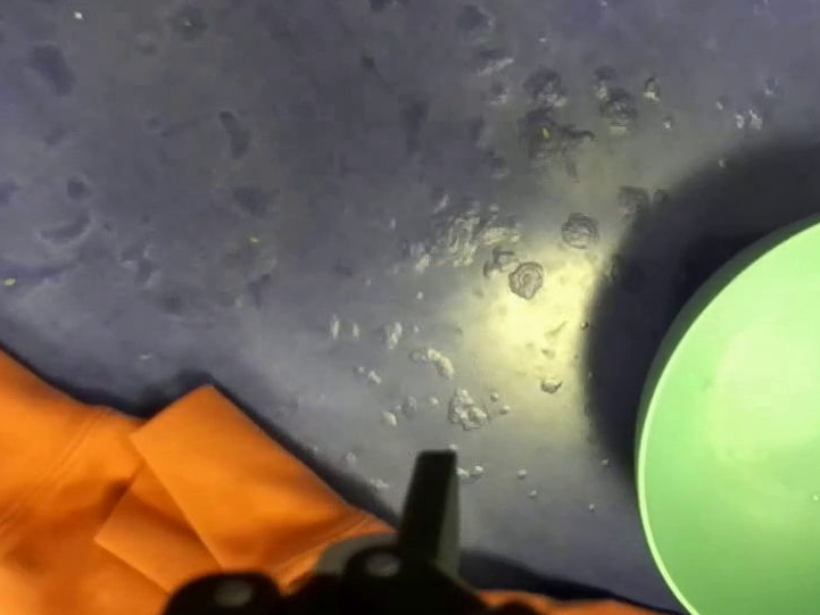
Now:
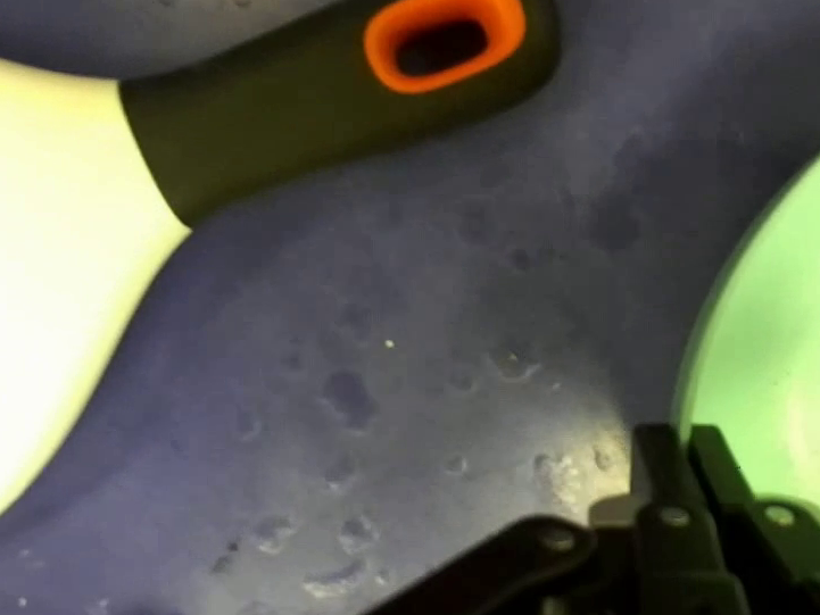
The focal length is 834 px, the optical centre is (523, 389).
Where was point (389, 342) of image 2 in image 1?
[78, 14]
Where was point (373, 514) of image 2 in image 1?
[91, 172]
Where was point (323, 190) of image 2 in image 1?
out of view
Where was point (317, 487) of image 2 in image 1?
[36, 150]
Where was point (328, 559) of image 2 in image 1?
[57, 216]
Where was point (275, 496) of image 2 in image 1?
[1, 161]
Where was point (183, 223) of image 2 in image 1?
out of view
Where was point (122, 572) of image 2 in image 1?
out of view
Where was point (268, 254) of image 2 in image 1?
out of view
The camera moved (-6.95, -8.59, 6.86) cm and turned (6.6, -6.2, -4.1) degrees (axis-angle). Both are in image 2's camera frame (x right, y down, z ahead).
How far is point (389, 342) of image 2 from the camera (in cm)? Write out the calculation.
Match in image 1: (78, 14)
Lens distortion: small
With the camera's turn undone = (78, 14) rotated by (-6.6, 6.2, 4.1) degrees = (226, 114)
Parallax in y = 114 - 342 = -228 px
Pixels from centre = 114 - 389 = -275 px
Depth = (focal length · move down - pixels from centre · move ahead) / parallax = (834 · (-8.59) - (-275) · 6.86) / (-228) = (-7164.06 - (-1886.5)) / (-228) = -5277.56 / (-228) = 23.1 cm
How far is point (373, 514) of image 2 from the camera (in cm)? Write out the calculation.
Match in image 1: (91, 172)
Lens distortion: small
With the camera's turn undone = (91, 172) rotated by (-6.6, 6.2, 4.1) degrees = (220, 255)
Parallax in y = 255 - 514 = -259 px
Pixels from centre = 255 - 389 = -134 px
Depth = (focal length · move down - pixels from centre · move ahead) / parallax = (834 · (-8.59) - (-134) · 6.86) / (-259) = (-7164.06 - (-919.24)) / (-259) = -6244.82 / (-259) = 24.1 cm
